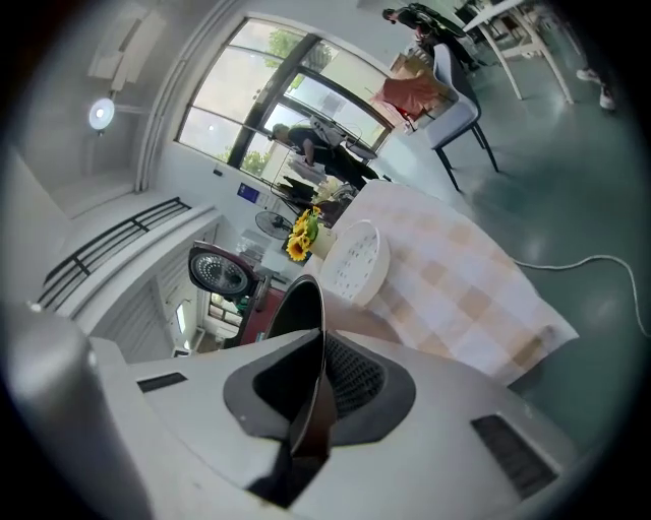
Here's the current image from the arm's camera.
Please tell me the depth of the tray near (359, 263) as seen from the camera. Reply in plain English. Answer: The tray near (359, 263) has a depth from the camera of 365 millimeters.
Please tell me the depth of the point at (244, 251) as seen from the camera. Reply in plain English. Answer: The point at (244, 251) has a depth from the camera of 3227 millimeters.
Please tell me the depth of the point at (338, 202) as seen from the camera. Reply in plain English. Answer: The point at (338, 202) has a depth from the camera of 2932 millimeters.
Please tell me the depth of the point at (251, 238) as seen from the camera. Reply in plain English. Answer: The point at (251, 238) has a depth from the camera of 3166 millimeters.
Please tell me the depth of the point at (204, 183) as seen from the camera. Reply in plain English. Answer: The point at (204, 183) has a depth from the camera of 2671 millimeters.
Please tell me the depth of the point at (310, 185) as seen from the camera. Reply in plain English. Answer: The point at (310, 185) has a depth from the camera of 2841 millimeters.
